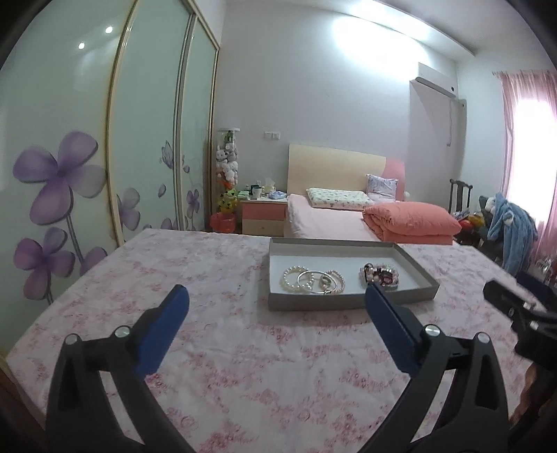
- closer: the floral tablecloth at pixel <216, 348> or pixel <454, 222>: The floral tablecloth at pixel <216, 348>
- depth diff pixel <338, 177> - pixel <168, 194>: 0.90 m
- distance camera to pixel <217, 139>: 2.07 m
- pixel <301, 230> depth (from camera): 1.49 m
